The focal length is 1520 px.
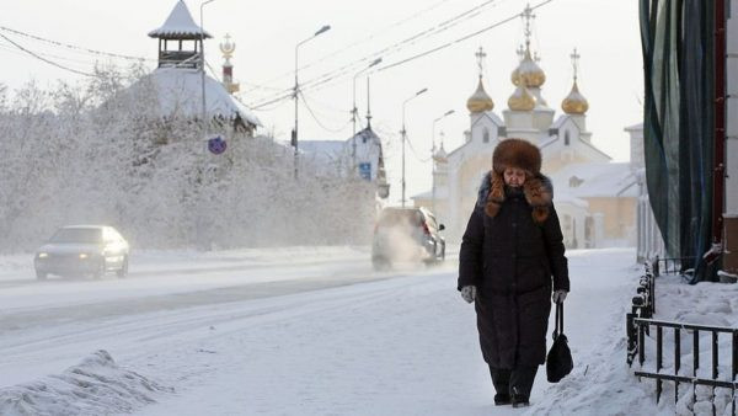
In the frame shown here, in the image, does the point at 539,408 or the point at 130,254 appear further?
the point at 130,254

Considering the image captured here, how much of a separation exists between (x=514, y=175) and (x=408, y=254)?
30.6m

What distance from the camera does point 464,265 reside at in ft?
34.6

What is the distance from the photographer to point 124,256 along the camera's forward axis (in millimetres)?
37688

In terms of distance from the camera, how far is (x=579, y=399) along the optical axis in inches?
354

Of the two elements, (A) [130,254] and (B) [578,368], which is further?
(A) [130,254]

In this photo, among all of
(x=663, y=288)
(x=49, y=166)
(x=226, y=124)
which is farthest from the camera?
(x=226, y=124)

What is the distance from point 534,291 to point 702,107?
53.1 feet

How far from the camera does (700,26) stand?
25703mm

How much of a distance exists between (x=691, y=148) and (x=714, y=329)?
18.0 metres

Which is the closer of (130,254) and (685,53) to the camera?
(685,53)

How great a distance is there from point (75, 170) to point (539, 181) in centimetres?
4594

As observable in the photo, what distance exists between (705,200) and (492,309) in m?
15.7

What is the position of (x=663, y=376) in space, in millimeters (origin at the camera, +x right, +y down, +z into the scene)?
(1716, 978, 8844)

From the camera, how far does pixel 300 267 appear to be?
152 ft

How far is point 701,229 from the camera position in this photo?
2580 cm

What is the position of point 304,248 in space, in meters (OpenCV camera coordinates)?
(-3.07, 1.90, 72.31)

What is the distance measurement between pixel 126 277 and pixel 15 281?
3473 millimetres

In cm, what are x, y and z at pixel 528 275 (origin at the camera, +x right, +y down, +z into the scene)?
(110, 46, 1048)

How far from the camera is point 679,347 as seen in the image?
28.3ft

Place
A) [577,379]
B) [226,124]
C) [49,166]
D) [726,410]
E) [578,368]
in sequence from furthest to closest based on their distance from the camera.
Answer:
[226,124], [49,166], [578,368], [577,379], [726,410]

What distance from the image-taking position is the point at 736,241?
25.1 m

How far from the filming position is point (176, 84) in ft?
252
